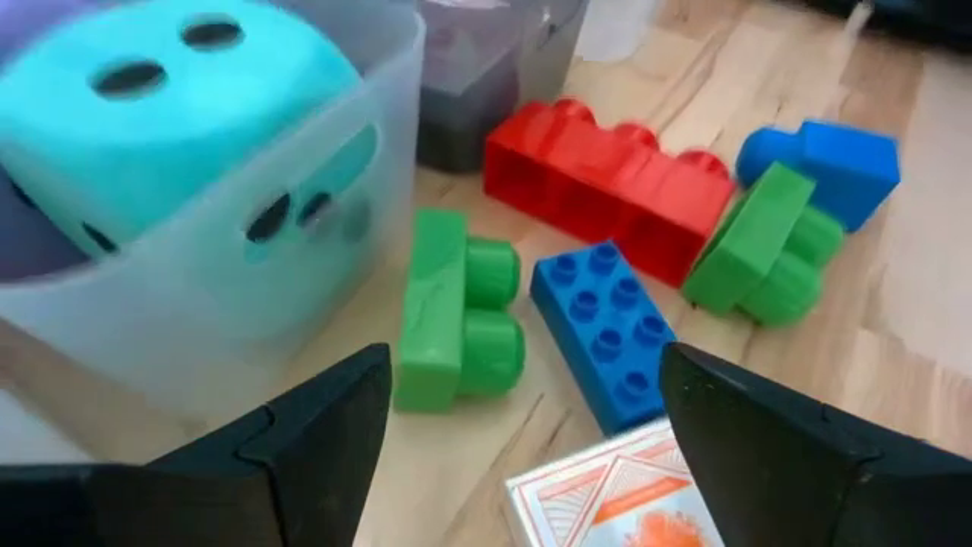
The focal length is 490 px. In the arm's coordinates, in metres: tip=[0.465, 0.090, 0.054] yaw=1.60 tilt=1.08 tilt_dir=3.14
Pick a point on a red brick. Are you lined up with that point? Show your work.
Red brick: at (623, 167)
Spot straight below the gripper: (512, 464)
Offset right in the picture ≈ 0.045 m
Offset up in the picture ≈ 0.105 m
Picture right, in the arm's axes = (cos(yaw), sin(yaw)) = (cos(1.60), sin(1.60)) = (-0.029, 1.000)
Picture up, in the arm's axes = (-sin(yaw), cos(yaw)) = (-1.000, -0.029)
Move = offset right × picture right + offset up × picture up = 0.045 × (-0.029, 1.000) + 0.105 × (-1.000, -0.029) = (-0.106, 0.042) m
Target = tip + move = (0.465, 0.090) + (-0.106, 0.042) = (0.359, 0.132) m
Distance to move = √((-0.106)² + 0.042²) = 0.114 m
Lined up (within 0.02 m)? 0.114 ≥ 0.02, so no
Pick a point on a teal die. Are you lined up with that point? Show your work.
Teal die: at (152, 105)
Spot straight below the gripper: (512, 464)
Offset right in the picture ≈ -0.092 m
Offset up in the picture ≈ 0.049 m
Picture right, in the arm's axes = (cos(yaw), sin(yaw)) = (cos(1.60), sin(1.60)) = (-0.029, 1.000)
Picture up, in the arm's axes = (-sin(yaw), cos(yaw)) = (-1.000, -0.029)
Move = offset right × picture right + offset up × picture up = -0.092 × (-0.029, 1.000) + 0.049 × (-1.000, -0.029) = (-0.046, -0.093) m
Target = tip + move = (0.465, 0.090) + (-0.046, -0.093) = (0.419, -0.003) m
Distance to move = √((-0.046)² + (-0.093)²) = 0.104 m
Lined up (within 0.02 m)? 0.104 ≥ 0.02, so no
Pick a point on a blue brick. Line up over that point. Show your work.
Blue brick: at (617, 335)
Spot straight below the gripper: (512, 464)
Offset right in the picture ≈ 0.033 m
Offset up in the picture ≈ 0.033 m
Picture right, in the arm's axes = (cos(yaw), sin(yaw)) = (cos(1.60), sin(1.60)) = (-0.029, 1.000)
Picture up, in the arm's axes = (-sin(yaw), cos(yaw)) = (-1.000, -0.029)
Move = offset right × picture right + offset up × picture up = 0.033 × (-0.029, 1.000) + 0.033 × (-1.000, -0.029) = (-0.034, 0.032) m
Target = tip + move = (0.465, 0.090) + (-0.034, 0.032) = (0.431, 0.122) m
Distance to move = √((-0.034)² + 0.032²) = 0.047 m
Lined up before the move (within 0.02 m)? 0.047 ≥ 0.02, so no
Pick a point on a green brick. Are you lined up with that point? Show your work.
Green brick: at (454, 310)
Spot straight below the gripper: (512, 464)
Offset right in the picture ≈ -0.019 m
Offset up in the picture ≈ 0.034 m
Picture right, in the arm's axes = (cos(yaw), sin(yaw)) = (cos(1.60), sin(1.60)) = (-0.029, 1.000)
Picture up, in the arm's axes = (-sin(yaw), cos(yaw)) = (-1.000, -0.029)
Move = offset right × picture right + offset up × picture up = -0.019 × (-0.029, 1.000) + 0.034 × (-1.000, -0.029) = (-0.033, -0.020) m
Target = tip + move = (0.465, 0.090) + (-0.033, -0.020) = (0.432, 0.070) m
Distance to move = √((-0.033)² + (-0.020)²) = 0.039 m
Lined up (within 0.02 m)? 0.039 ≥ 0.02, so no
